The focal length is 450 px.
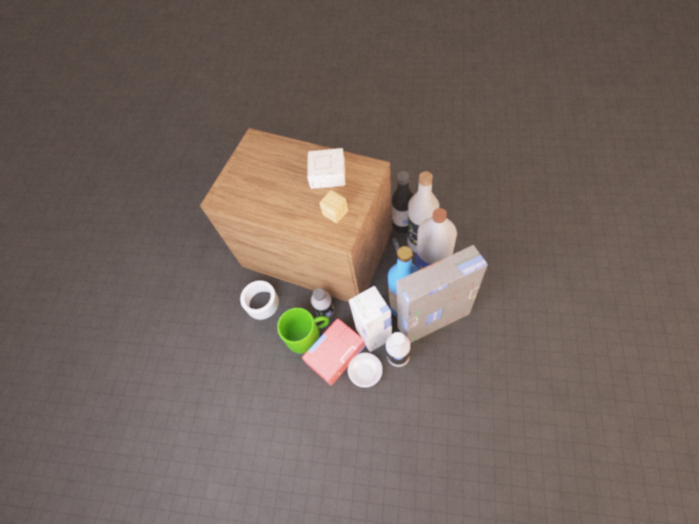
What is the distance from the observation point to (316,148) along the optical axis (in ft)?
3.65

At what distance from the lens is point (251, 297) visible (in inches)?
50.35

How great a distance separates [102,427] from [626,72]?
1.92 metres

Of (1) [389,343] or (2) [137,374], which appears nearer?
(1) [389,343]

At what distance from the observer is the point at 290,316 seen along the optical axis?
1182mm

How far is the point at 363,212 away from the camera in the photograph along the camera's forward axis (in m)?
1.01

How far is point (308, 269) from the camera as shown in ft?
3.76

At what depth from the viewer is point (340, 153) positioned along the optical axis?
3.416ft

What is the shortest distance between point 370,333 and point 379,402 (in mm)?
191

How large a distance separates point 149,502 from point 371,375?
0.60 m

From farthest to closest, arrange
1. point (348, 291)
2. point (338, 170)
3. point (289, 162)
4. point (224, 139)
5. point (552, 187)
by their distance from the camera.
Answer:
point (224, 139) → point (552, 187) → point (348, 291) → point (289, 162) → point (338, 170)

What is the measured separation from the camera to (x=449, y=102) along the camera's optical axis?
60.91 inches

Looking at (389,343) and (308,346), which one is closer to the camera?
(389,343)

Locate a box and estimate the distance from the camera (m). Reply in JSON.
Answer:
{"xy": [371, 318], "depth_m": 0.998}

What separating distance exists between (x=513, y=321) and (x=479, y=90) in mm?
839

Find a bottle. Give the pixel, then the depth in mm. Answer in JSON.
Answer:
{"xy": [435, 239], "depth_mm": 1019}

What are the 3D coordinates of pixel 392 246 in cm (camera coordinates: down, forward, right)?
(-4.4, 131.2, 12.5)

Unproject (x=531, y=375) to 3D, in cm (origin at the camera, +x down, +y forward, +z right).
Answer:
(27.8, 110.7, 44.5)

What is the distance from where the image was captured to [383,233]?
123.4 centimetres
